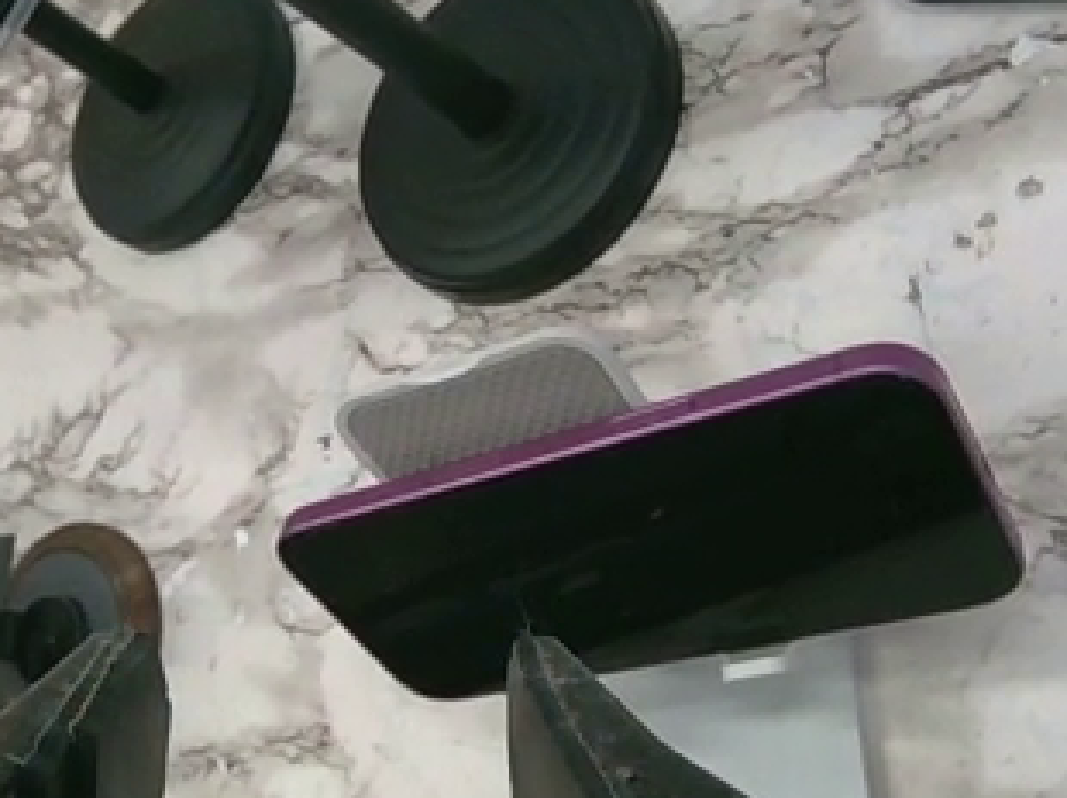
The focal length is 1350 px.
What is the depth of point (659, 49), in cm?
39.0
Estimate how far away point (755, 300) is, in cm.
36.6
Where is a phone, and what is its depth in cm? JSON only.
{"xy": [796, 503], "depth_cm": 25.8}
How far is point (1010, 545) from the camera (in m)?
0.256
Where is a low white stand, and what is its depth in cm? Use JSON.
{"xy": [765, 720], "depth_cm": 33.4}
